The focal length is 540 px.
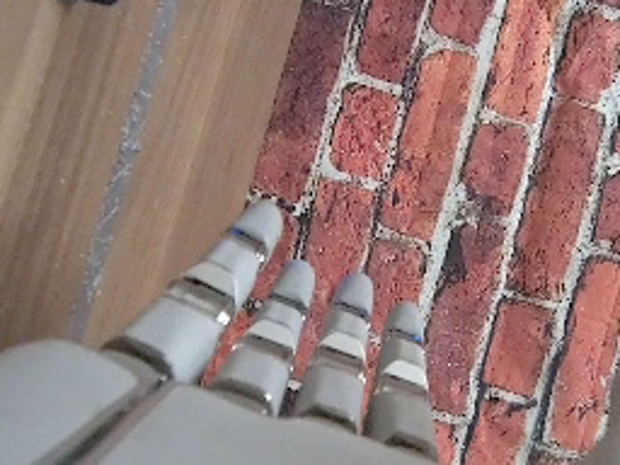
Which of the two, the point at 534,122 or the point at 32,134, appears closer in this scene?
the point at 32,134

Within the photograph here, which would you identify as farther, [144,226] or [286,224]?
[286,224]

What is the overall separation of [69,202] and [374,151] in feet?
1.143

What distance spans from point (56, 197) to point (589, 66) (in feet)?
1.670

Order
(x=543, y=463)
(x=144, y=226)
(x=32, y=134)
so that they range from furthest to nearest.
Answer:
(x=543, y=463) → (x=144, y=226) → (x=32, y=134)

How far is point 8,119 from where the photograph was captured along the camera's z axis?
7.89 inches

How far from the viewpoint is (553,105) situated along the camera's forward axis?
0.537 meters

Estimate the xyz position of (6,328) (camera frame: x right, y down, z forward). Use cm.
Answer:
(-11.2, 3.5, 22.5)

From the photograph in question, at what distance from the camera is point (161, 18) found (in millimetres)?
284

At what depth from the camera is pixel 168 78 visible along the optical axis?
0.311 m

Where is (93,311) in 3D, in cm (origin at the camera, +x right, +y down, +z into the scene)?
(-10.4, 3.8, 28.8)

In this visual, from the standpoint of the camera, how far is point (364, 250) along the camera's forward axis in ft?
1.763

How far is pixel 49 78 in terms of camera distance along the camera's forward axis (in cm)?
21.6

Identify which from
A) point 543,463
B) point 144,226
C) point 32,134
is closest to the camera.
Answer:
point 32,134

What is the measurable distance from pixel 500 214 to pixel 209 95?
0.308m

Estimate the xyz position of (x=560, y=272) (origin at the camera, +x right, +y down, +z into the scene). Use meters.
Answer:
(0.257, 0.037, 0.517)

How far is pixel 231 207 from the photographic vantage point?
0.493 metres

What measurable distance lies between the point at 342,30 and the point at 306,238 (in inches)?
7.68

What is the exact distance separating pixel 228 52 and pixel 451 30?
0.868 ft

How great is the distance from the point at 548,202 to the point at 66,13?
1.490ft

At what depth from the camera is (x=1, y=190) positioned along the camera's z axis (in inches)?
8.07

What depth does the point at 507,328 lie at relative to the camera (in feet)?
1.717
